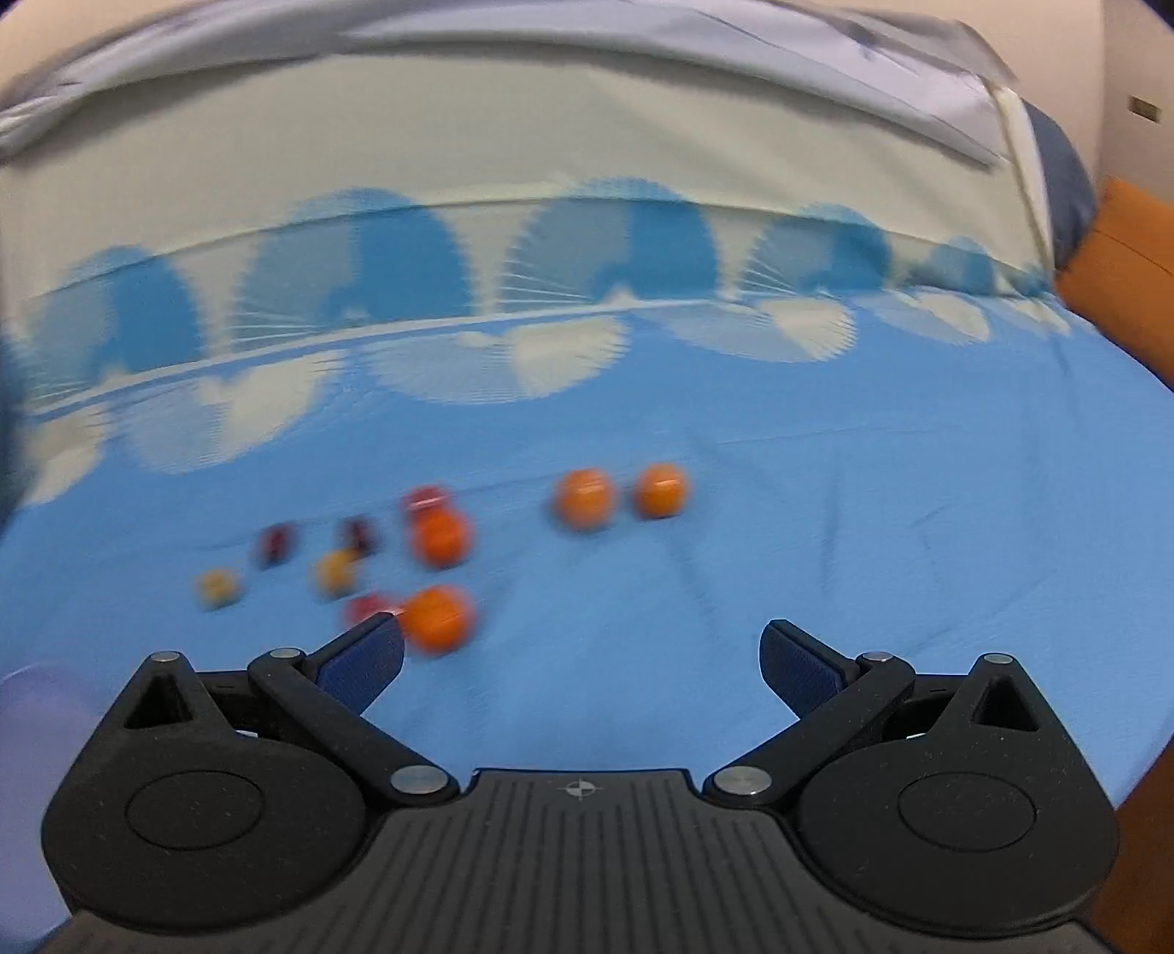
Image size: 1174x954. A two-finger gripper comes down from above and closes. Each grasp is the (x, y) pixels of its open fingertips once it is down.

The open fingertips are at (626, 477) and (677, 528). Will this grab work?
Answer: Yes

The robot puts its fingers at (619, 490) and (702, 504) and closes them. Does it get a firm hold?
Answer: Yes

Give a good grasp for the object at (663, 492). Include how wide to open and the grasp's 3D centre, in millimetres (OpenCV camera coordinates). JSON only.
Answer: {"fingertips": [[624, 496], [695, 502]], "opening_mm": 55, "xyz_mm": [58, 5, 421]}

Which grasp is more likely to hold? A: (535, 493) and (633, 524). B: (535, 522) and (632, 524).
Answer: A

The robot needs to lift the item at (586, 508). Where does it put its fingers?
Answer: [[545, 508], [620, 506]]

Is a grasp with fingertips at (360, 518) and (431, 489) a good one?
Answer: No

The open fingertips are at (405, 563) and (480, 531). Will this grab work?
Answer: Yes

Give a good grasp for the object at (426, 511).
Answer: [[402, 514], [466, 561]]

